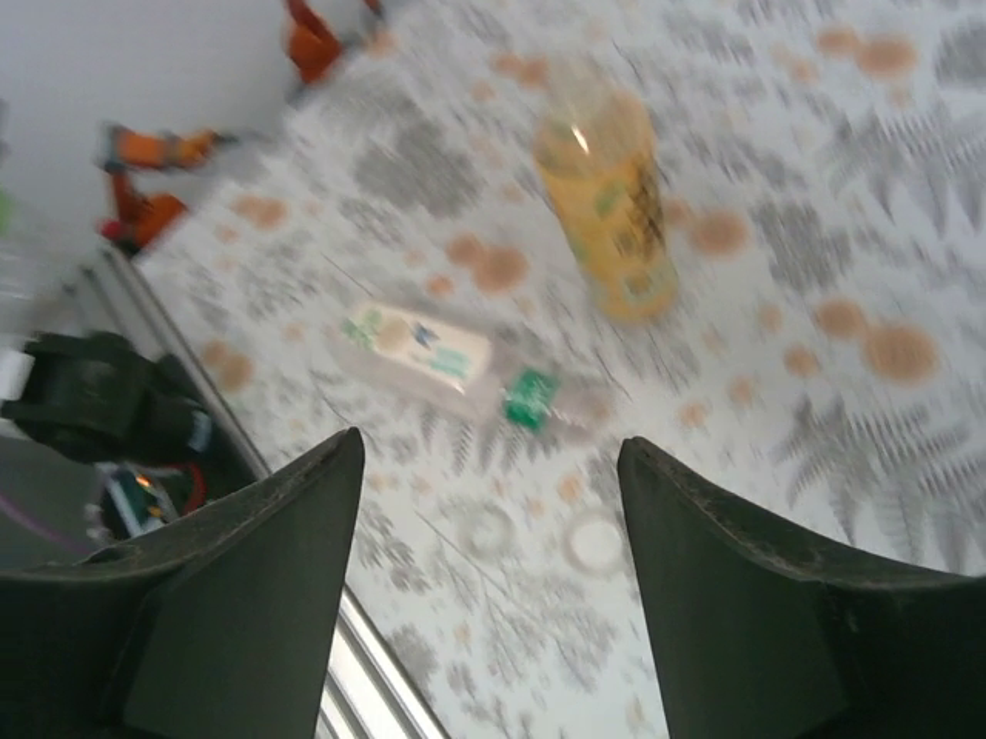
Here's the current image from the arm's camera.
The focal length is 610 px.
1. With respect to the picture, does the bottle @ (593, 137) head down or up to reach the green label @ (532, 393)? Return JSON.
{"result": "down"}
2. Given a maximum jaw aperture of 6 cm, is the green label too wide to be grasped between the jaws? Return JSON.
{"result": false}
